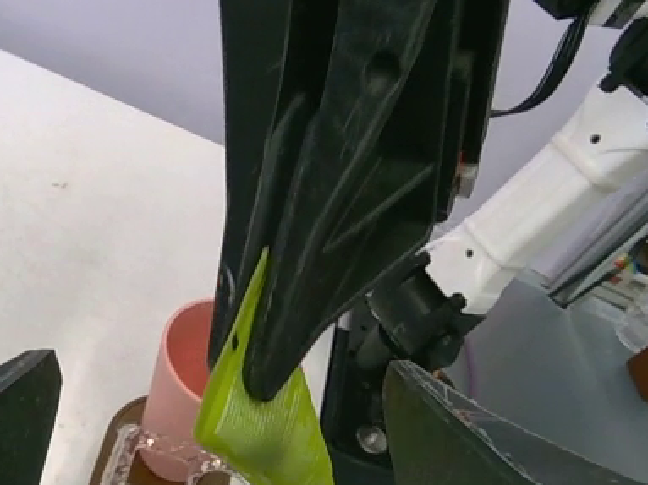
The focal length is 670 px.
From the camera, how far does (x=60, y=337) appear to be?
1.771 feet

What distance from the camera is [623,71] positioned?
488 millimetres

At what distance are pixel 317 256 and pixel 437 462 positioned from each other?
0.063 meters

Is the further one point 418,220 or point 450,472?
point 418,220

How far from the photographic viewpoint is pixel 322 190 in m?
0.154

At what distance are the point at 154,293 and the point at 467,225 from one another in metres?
0.289

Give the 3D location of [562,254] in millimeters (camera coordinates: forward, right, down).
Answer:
(908, 307, 17)

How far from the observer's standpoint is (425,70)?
0.170 m

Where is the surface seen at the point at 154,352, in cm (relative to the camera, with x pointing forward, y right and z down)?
(57.2, -15.0, 9.7)

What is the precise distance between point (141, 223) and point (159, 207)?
0.037 m

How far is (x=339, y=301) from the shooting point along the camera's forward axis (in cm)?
18.2

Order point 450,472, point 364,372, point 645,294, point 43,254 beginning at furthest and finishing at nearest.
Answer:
1. point 645,294
2. point 364,372
3. point 43,254
4. point 450,472

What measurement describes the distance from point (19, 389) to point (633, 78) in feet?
1.550

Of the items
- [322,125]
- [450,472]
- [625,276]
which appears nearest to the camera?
[450,472]

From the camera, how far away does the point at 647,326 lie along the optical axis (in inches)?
35.22

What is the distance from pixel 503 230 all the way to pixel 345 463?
0.239 metres

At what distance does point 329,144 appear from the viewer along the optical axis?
15.3 cm

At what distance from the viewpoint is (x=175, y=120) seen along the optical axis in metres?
0.866

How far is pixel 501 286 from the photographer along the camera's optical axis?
0.556 metres

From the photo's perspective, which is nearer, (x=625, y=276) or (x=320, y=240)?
(x=320, y=240)

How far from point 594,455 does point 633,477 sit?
0.160 feet

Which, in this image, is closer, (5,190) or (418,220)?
(418,220)

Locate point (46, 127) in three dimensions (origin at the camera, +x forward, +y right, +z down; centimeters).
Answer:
(71.7, -30.8, -12.8)
